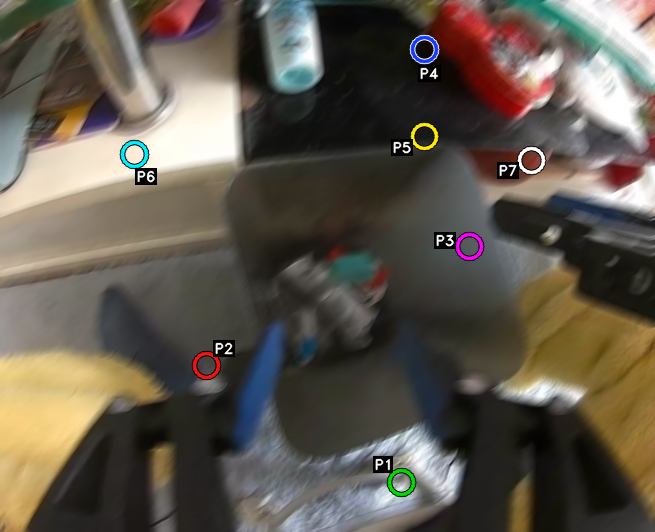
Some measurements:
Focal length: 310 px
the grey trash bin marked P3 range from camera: 22.6 cm
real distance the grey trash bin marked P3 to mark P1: 37.8 cm
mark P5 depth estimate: 24.2 cm
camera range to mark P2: 37.6 cm
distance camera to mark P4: 26.6 cm
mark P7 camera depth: 31.9 cm
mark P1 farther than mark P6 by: 19.3 cm
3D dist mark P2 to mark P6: 28.4 cm
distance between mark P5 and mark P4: 12.7 cm
